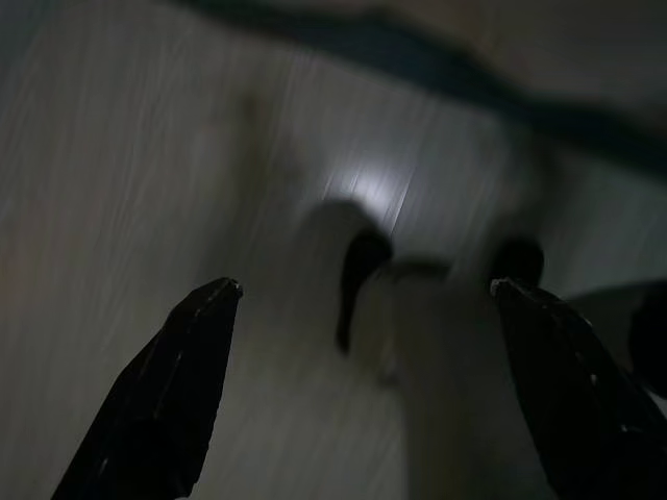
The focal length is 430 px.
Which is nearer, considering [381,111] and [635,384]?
[635,384]

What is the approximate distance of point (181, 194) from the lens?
596 mm

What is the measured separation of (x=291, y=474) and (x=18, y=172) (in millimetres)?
583

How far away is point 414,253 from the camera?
0.62 metres

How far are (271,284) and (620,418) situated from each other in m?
0.57

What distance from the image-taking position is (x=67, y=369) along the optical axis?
61.2 cm

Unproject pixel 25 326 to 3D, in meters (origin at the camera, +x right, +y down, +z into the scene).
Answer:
(-0.440, 0.111, 0.599)

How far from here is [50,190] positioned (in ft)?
1.90

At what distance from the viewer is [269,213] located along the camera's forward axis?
60.7 centimetres

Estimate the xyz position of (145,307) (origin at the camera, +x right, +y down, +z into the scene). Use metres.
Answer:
(-0.275, 0.086, 0.611)

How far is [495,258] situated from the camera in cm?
63.1

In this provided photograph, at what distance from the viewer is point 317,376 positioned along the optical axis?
0.64 m

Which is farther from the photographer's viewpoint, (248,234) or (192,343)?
(248,234)

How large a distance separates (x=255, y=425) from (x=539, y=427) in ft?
2.04

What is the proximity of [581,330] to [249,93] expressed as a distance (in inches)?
22.65

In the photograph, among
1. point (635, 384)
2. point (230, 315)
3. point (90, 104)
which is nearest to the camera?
point (635, 384)

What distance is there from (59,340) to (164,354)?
0.65 m

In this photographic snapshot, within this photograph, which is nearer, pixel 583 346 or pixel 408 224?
pixel 583 346

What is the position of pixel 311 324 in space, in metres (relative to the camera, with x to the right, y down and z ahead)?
(-0.038, 0.112, 0.627)

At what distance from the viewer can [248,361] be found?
628mm

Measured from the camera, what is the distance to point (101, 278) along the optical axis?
0.60m

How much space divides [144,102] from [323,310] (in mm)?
381

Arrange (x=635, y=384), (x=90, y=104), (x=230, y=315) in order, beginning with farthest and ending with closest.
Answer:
(x=90, y=104) → (x=230, y=315) → (x=635, y=384)
